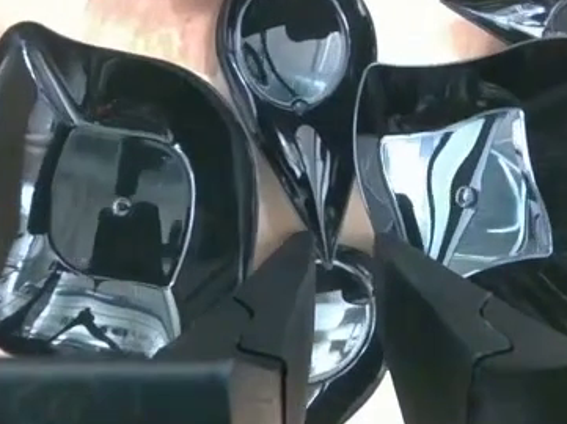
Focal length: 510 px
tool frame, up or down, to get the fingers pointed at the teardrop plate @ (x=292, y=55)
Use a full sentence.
To aim directly at the teardrop plate @ (x=292, y=55), the end effector must shift, in its own frame, up.
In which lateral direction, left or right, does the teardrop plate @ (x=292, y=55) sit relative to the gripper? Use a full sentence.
To center on the teardrop plate @ (x=292, y=55), the arm must translate left.
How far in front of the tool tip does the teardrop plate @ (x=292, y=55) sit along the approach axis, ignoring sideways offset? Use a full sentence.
Moving straight along its axis, the tool tip reaches the level of the teardrop plate @ (x=292, y=55) after 70 mm.
